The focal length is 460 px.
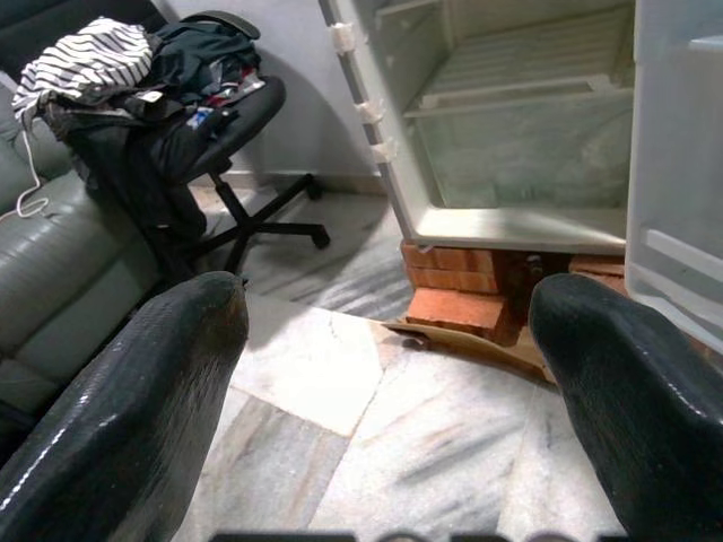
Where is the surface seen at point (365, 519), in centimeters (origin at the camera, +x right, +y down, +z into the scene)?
(0.6, 44.6, 82.2)

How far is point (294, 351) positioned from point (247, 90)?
2.305 feet

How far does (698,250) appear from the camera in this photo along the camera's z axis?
51.9 centimetres

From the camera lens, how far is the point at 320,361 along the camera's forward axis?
3.662ft

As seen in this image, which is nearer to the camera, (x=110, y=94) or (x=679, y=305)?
(x=679, y=305)

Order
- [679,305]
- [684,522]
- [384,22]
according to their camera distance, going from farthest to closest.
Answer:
[384,22] → [679,305] → [684,522]

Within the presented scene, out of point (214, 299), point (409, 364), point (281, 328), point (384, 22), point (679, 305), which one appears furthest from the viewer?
point (281, 328)

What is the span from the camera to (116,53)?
113.4 cm

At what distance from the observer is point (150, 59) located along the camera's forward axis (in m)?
1.156

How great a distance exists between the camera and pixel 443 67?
2.932ft

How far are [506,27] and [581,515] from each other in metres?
0.896

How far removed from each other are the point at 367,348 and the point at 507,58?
679 mm

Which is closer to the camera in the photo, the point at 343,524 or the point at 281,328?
the point at 343,524

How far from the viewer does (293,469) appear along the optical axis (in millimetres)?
939

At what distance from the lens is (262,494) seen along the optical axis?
3.026 feet

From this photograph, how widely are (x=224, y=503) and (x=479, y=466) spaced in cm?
52.2

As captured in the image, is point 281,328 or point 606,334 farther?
point 281,328

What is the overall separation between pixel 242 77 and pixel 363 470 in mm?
1025

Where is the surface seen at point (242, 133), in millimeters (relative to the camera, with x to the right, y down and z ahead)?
(-305, -352, 1162)

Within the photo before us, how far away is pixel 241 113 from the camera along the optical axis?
46.45 inches

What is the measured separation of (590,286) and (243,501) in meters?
1.001

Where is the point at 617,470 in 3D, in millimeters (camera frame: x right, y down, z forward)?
(41, 32, 73)

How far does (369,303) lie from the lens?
3.925 ft
